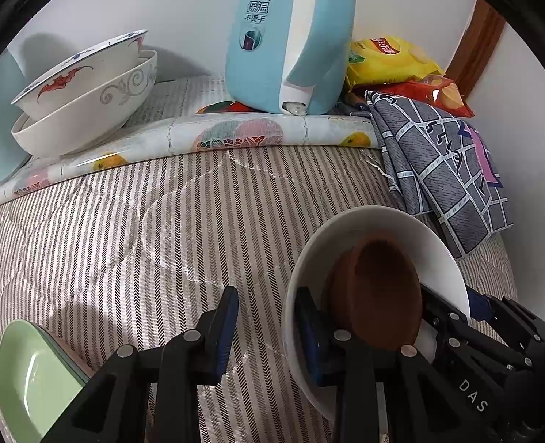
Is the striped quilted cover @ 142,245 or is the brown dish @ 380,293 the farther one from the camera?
the striped quilted cover

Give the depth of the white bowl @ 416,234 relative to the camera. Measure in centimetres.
12.2cm

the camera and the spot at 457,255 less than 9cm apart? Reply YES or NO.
NO

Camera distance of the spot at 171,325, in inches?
4.8in

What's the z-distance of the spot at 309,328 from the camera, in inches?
3.1in

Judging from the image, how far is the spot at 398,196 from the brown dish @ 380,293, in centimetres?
12.6cm

